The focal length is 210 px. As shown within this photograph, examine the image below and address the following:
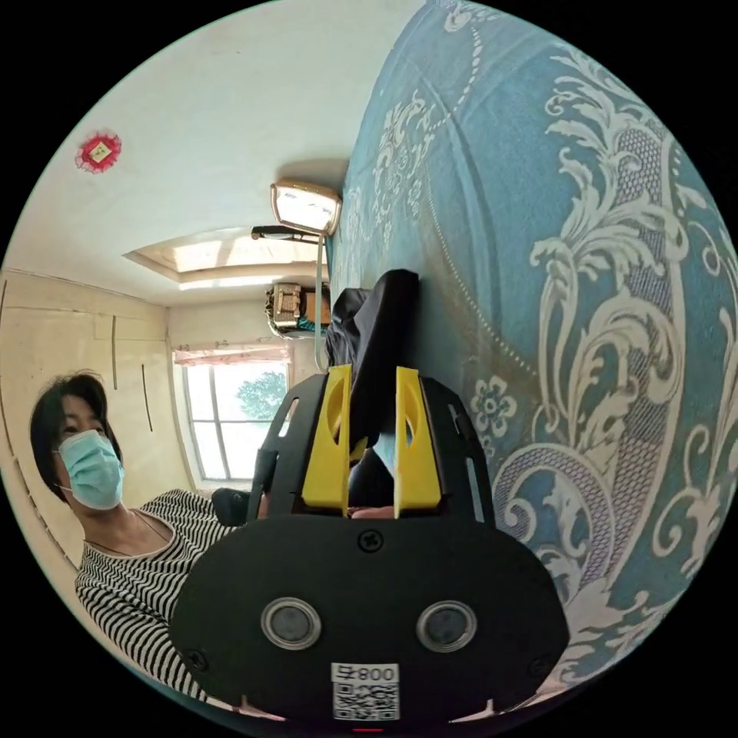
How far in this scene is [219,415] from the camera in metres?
3.970

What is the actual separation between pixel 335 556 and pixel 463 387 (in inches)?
7.12

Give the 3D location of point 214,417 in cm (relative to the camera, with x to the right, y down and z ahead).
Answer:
(-345.8, 90.1, 394.7)

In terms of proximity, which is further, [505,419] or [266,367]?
[266,367]

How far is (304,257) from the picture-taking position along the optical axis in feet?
7.566

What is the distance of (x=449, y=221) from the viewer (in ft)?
0.631

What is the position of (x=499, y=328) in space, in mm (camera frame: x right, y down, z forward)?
(98, -36, 147)

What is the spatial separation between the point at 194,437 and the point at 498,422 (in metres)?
5.818

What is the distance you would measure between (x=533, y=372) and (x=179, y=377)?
545.7 cm

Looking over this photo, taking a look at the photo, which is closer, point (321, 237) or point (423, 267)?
point (423, 267)

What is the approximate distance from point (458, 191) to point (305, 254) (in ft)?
8.407

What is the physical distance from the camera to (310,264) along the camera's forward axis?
2551 millimetres

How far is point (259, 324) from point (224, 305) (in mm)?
822

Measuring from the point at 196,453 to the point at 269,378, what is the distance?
282.6 cm

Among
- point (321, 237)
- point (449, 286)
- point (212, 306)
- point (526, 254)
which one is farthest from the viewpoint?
point (212, 306)

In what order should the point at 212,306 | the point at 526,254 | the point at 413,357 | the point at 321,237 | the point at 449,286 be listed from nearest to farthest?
the point at 526,254, the point at 449,286, the point at 413,357, the point at 321,237, the point at 212,306

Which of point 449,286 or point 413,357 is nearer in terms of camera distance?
point 449,286

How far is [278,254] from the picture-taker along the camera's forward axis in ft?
7.006

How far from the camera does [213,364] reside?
350.4cm

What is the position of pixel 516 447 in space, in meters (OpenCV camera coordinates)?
(0.104, 0.051, 0.128)

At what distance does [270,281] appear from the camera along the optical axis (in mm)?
2775

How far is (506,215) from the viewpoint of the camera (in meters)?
0.120

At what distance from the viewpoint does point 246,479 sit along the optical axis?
4.270 metres
